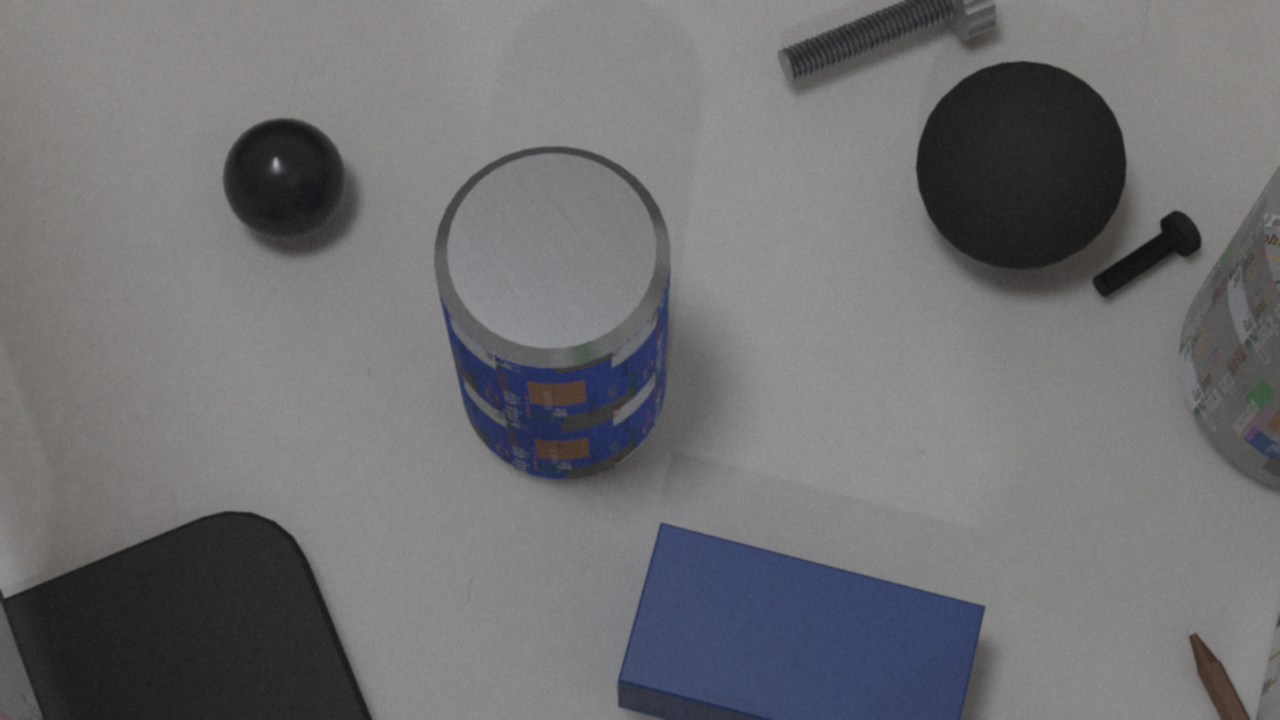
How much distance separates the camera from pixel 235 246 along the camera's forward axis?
788mm

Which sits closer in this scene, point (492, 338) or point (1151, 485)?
point (492, 338)

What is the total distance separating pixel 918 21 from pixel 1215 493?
7.25 inches

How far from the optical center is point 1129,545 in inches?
29.77

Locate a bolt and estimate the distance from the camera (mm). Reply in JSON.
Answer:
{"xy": [886, 30], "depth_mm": 793}

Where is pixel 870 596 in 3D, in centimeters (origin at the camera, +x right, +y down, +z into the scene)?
(6.9, 7.0, 70.7)

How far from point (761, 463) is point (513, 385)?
122 millimetres

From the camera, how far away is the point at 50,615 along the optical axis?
29.04 inches

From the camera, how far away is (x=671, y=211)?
79.2 cm

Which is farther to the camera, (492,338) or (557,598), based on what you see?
(557,598)

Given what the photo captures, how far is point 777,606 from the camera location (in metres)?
0.71

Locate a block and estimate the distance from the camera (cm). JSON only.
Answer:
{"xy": [789, 639], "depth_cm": 70.3}

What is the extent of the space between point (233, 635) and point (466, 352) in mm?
132

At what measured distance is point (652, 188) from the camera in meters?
0.80

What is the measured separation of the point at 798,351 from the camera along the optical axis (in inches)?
30.58

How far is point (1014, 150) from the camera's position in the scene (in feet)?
2.39

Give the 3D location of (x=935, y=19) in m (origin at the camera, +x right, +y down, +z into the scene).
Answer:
(0.099, -0.114, 0.798)

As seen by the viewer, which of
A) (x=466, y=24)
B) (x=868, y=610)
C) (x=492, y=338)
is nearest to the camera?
(x=492, y=338)

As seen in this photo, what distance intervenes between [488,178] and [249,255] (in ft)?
0.50
